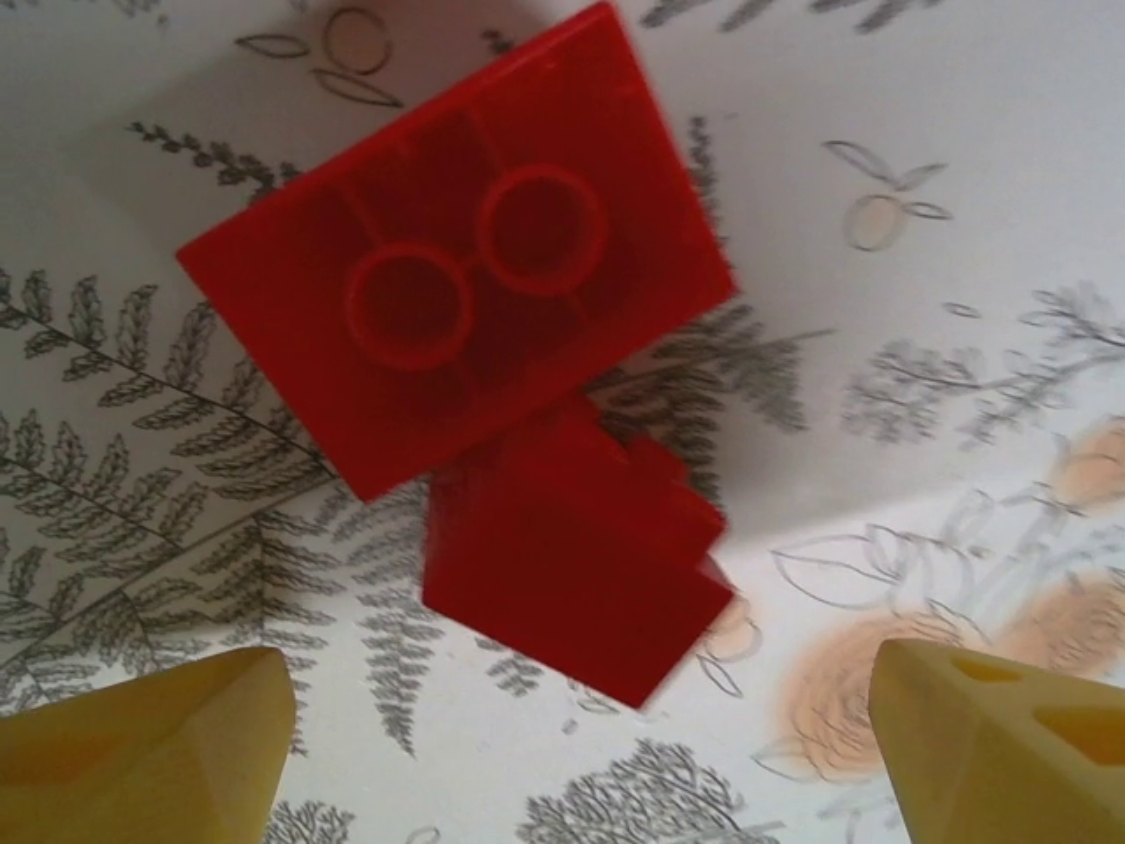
What is the real-world size of the red block at 514,238 at its longest?

47 millimetres

I'd like to know the width of the red block at 514,238.

32 millimetres

Depth of the red block at 514,238 from the viewer?

71 millimetres

